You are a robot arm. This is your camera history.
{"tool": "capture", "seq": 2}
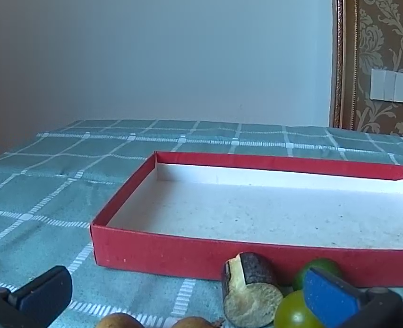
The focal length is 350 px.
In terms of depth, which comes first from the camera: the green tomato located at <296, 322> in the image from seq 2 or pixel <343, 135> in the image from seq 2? green tomato located at <296, 322> in the image from seq 2
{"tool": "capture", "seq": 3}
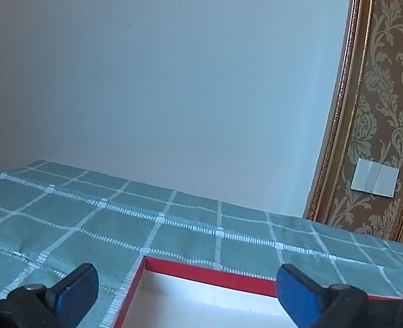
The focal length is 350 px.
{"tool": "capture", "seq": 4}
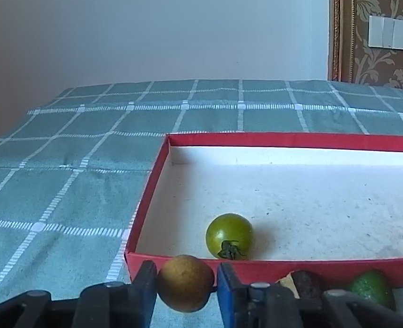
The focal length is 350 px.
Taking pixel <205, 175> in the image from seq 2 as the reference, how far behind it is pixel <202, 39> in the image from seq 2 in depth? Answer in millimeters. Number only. 508
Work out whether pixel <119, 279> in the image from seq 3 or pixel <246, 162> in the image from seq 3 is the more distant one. pixel <246, 162> in the image from seq 3
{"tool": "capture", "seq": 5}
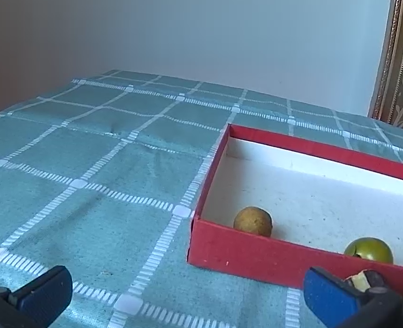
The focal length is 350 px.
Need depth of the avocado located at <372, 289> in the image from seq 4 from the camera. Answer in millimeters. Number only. 187
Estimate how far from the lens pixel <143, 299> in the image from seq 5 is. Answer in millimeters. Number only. 182
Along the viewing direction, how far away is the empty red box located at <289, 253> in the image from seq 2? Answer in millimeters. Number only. 213
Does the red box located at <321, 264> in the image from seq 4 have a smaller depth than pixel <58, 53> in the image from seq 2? yes
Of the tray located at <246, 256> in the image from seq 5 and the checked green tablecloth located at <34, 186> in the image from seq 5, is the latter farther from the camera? yes
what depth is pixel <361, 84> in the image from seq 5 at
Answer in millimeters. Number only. 886
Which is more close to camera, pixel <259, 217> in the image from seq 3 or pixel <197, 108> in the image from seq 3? pixel <259, 217> in the image from seq 3
